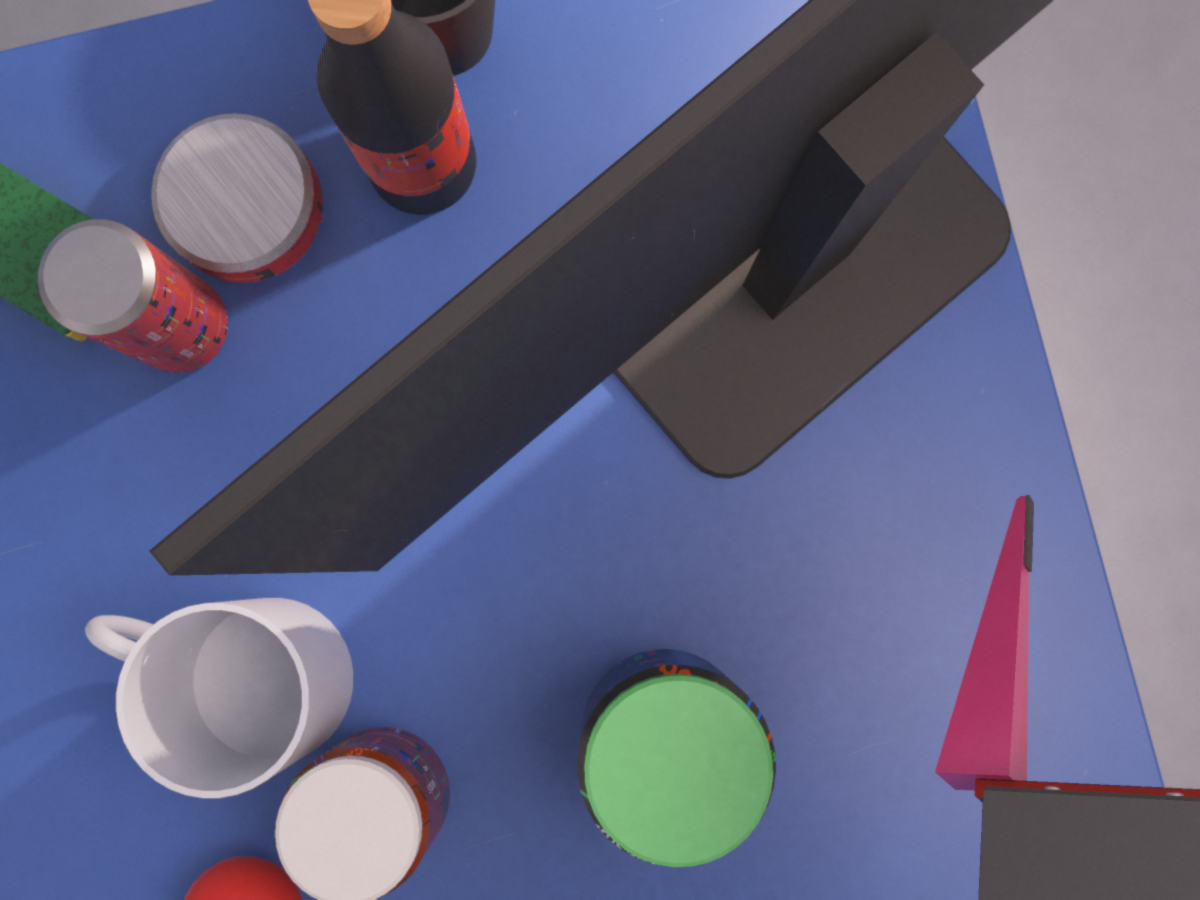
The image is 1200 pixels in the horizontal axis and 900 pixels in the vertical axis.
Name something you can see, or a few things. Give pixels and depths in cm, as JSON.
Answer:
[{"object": "jar", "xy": [362, 815], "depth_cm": 63.8}]

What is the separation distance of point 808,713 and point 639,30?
1.256 feet

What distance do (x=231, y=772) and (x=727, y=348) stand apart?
1.091 ft

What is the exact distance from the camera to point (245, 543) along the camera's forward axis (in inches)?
15.18

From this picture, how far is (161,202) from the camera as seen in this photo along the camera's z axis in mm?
740

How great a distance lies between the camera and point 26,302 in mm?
742

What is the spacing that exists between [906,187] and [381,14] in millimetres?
330

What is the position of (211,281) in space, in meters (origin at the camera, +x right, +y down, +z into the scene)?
(-0.211, -0.092, 0.772)

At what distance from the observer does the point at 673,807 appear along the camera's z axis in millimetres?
604

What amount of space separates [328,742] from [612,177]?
477 mm

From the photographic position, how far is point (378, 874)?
63.5 cm

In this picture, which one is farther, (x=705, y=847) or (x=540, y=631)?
(x=540, y=631)

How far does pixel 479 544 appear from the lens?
76.0 cm

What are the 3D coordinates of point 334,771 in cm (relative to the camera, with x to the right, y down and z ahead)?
(-12.0, 14.5, 63.9)

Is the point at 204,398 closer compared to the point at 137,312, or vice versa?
the point at 137,312

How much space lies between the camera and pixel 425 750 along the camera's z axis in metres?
0.727

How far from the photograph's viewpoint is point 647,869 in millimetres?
746

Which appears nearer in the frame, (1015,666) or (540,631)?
(1015,666)
